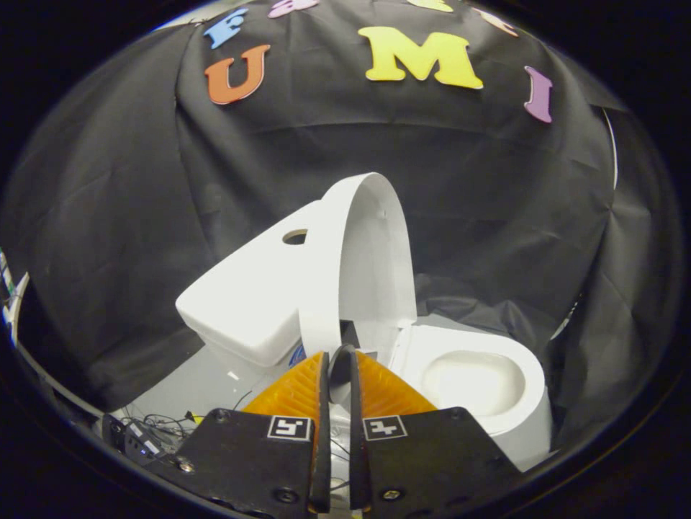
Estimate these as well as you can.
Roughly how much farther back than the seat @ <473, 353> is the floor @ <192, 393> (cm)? 23.4 cm
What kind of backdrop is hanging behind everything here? Black fabric
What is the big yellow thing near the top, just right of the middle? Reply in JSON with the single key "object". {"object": "letter M"}
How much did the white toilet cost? Can't tell from the photo
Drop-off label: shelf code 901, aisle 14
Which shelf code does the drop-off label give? The label gives shelf code 901.
